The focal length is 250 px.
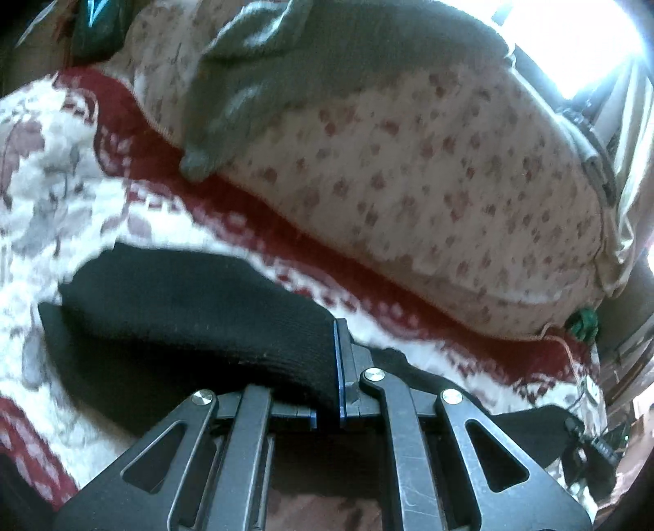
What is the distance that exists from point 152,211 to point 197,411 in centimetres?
29.9

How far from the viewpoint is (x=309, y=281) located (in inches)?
12.38

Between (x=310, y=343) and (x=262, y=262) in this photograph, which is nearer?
(x=310, y=343)

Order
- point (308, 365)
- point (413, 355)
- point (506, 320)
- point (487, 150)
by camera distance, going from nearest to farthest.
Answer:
point (308, 365) → point (413, 355) → point (487, 150) → point (506, 320)

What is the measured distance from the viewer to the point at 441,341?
359mm

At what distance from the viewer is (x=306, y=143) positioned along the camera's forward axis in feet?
1.193

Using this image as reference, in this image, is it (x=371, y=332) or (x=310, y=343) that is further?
(x=371, y=332)

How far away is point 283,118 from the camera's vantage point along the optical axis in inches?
13.89

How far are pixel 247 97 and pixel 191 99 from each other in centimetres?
12.6

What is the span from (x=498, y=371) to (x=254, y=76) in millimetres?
693

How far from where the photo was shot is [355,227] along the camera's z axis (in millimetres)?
394

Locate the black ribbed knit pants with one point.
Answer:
[196,319]

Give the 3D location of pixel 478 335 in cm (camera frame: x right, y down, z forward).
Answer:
(32.7, 14.6, 44.6)

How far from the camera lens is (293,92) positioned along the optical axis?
318mm

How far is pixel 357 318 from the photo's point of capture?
0.306m

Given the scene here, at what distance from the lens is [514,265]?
1.400 ft

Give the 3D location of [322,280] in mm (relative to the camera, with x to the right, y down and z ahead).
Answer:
(-1, 17, 333)

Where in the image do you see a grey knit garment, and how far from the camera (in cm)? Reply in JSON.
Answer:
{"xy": [327, 53], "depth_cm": 30.3}

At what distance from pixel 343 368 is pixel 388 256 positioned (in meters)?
0.342
